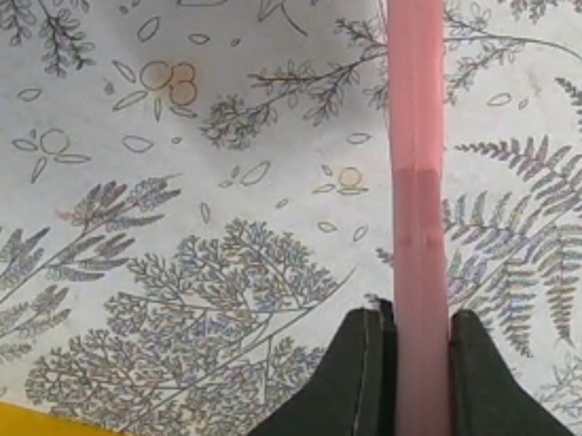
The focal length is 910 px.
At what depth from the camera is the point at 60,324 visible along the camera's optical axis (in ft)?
1.041

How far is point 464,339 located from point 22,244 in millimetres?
211

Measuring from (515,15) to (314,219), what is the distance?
98 mm

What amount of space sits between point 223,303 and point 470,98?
112 millimetres

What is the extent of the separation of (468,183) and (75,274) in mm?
137

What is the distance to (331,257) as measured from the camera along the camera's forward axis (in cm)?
32.4

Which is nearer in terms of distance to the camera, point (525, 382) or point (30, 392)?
point (30, 392)

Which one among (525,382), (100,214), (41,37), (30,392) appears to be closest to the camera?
(41,37)

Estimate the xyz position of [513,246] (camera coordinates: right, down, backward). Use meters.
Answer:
(0.084, 0.011, -0.336)

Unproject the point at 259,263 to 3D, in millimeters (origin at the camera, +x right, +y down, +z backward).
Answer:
(-10, 16, -321)

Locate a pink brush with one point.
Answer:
(413,7)

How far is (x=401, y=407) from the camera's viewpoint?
0.366 feet

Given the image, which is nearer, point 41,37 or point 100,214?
point 41,37

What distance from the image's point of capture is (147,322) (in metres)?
0.322

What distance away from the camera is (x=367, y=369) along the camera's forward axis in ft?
0.366

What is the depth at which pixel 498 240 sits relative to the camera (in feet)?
1.095

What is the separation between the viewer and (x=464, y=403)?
0.098 meters

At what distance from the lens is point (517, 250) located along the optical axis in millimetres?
337
